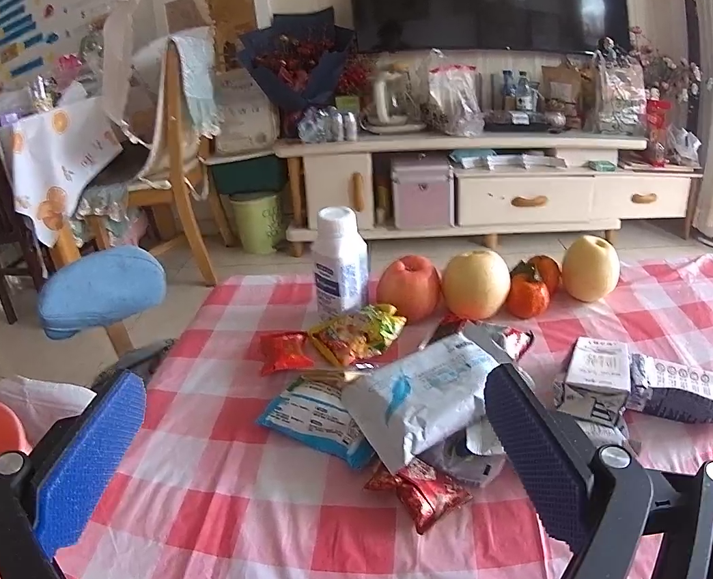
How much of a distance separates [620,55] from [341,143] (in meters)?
1.244

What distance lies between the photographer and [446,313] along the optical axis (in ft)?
1.588

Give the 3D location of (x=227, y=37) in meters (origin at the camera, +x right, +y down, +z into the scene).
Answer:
(-0.528, -1.056, 1.474)

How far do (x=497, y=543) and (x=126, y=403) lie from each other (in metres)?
0.262

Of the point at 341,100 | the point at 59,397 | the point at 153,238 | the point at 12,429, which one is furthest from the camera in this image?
the point at 153,238

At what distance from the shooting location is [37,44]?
4.816 ft

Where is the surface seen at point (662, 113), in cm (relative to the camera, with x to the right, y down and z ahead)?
(124.8, -65.8, 123.6)

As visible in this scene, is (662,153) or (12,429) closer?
(12,429)

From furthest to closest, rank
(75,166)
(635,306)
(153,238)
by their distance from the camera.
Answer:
(153,238)
(75,166)
(635,306)

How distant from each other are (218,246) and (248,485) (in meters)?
1.636

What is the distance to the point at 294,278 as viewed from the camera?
0.589 meters

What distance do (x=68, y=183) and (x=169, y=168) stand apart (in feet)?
1.176

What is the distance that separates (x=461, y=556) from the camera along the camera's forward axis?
237 millimetres

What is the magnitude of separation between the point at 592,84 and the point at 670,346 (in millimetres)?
1417

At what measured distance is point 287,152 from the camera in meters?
1.434

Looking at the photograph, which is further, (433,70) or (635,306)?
(433,70)

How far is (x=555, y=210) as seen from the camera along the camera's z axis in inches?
57.42

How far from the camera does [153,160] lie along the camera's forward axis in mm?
1242

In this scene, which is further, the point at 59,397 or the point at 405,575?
the point at 59,397

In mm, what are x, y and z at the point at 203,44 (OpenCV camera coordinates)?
(-553, -900, 1274)

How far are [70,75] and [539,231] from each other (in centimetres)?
194.8

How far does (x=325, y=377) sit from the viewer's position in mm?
366

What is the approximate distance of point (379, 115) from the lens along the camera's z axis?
4.517 ft
